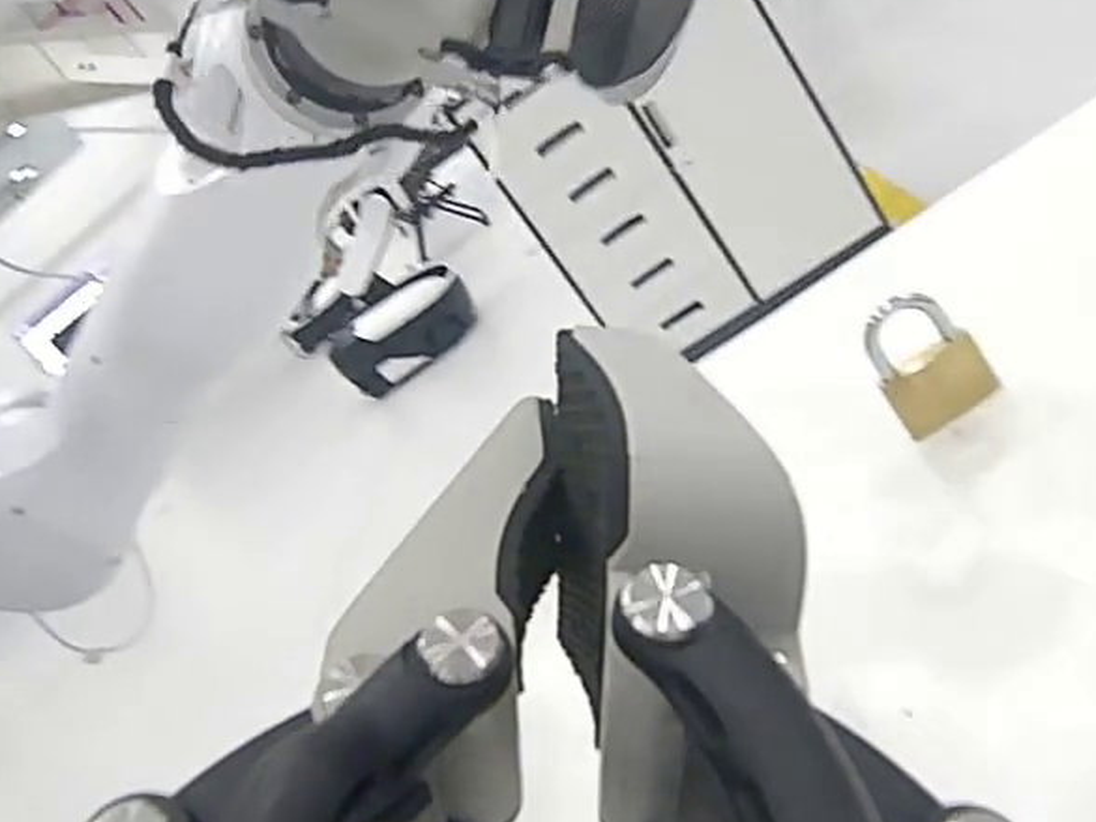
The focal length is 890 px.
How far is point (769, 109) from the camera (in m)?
2.118
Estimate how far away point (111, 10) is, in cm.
615.1
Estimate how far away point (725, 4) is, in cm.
201.9
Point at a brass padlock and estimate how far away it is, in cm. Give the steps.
Location: (945, 377)
Opposite edges: (882, 386), (963, 332)
Size in pixels = √((963 - 882)² + (386 - 332)²) = 97 px
Actual size ≈ 4.1 cm
Distance = focal length × actual size / size in pixels = 890 × 4.1 / 97 = 37.6 cm
